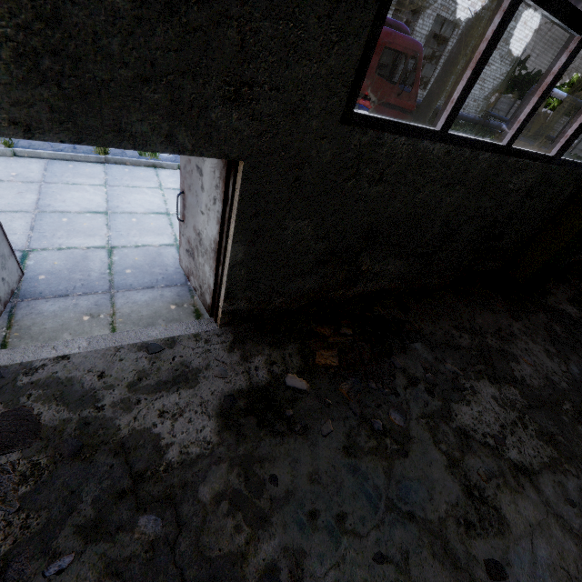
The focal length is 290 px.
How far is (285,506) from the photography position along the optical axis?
104 inches

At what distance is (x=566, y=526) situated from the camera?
3.15m

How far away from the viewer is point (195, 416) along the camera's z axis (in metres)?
2.98

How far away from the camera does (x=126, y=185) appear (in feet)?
19.6

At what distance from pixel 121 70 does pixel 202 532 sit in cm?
334

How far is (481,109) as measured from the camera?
111 ft

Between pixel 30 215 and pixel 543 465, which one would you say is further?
pixel 30 215

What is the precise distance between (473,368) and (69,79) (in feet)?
18.3

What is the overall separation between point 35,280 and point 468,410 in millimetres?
5990

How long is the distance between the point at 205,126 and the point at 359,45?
1.29 m

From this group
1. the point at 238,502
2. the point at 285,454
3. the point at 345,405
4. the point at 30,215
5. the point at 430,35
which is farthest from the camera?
the point at 430,35

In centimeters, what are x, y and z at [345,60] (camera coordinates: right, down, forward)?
(41, -173, 219)

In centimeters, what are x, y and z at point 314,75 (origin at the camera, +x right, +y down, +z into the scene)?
(17, -161, 217)

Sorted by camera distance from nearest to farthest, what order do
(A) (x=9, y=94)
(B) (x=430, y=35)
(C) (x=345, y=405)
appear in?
(A) (x=9, y=94) < (C) (x=345, y=405) < (B) (x=430, y=35)

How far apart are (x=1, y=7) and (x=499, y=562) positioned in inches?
209

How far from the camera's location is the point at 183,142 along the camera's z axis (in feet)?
6.98

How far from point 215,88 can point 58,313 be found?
322 cm

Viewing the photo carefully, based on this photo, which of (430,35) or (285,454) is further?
(430,35)

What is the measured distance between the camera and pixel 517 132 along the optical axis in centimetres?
360

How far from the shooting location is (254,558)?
7.63 ft

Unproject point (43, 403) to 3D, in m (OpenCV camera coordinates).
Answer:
(-2.32, 1.05, 2.72)

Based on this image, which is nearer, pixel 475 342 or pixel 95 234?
pixel 95 234

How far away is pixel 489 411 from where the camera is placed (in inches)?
158
